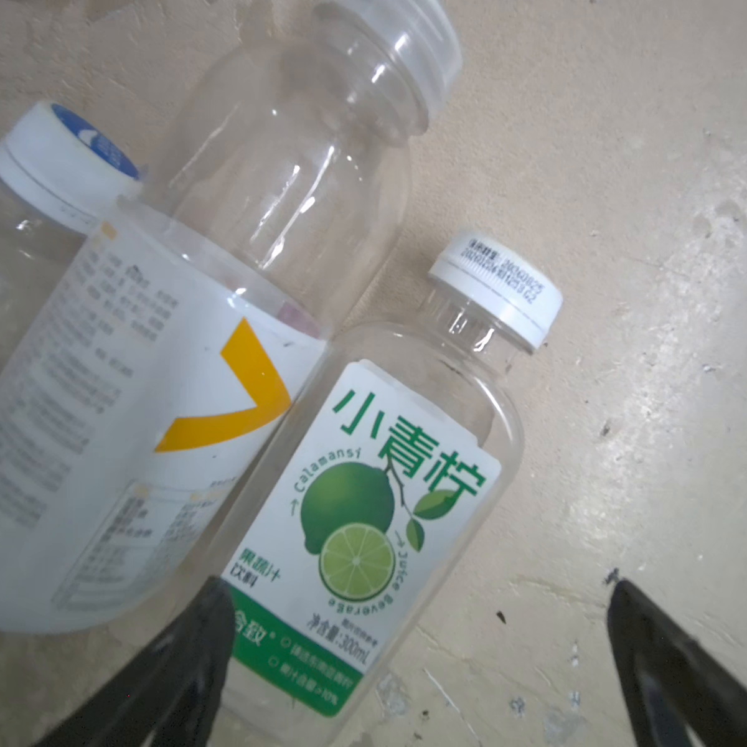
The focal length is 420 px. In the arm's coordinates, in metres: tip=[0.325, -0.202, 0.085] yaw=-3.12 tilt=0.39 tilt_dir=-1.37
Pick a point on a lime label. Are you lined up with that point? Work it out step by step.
Lime label: pixel (396, 492)
Where the gripper would land: (432, 537)
Error right in the picture ≈ -0.010 m
Error up in the picture ≈ 0.013 m
Picture right, in the arm's axes = (cos(yaw), sin(yaw)) = (cos(-3.12), sin(-3.12)) = (-1.000, -0.022)
Picture up, in the arm's axes = (-sin(yaw), cos(yaw)) = (0.022, -1.000)
Move = error right × picture right + error up × picture up = -0.010 × (-1.000, -0.022) + 0.013 × (0.022, -1.000) = (0.010, -0.013) m
New position = tip + move = (0.325, -0.202) + (0.010, -0.013) = (0.335, -0.215) m
Length of the move = √(0.010² + (-0.013)²) = 0.016 m
Lined up (within 0.02 m)? 0.016 < 0.02, so yes
